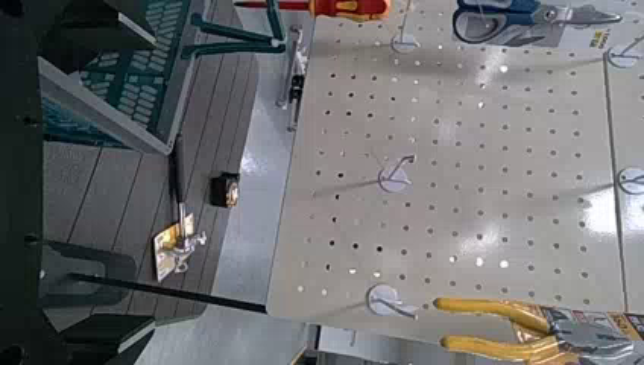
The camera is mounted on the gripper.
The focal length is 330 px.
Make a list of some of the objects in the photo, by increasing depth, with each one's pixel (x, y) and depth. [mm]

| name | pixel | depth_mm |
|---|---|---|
| yellow handled pliers | [596, 344] | 269 |
| white pegboard hook | [383, 300] | 375 |
| teal plastic basket | [134, 82] | 380 |
| white pegboard hook | [394, 180] | 414 |
| white pegboard hook | [620, 57] | 431 |
| white pegboard hook | [403, 43] | 466 |
| black handled tool | [176, 158] | 636 |
| small black box | [224, 189] | 823 |

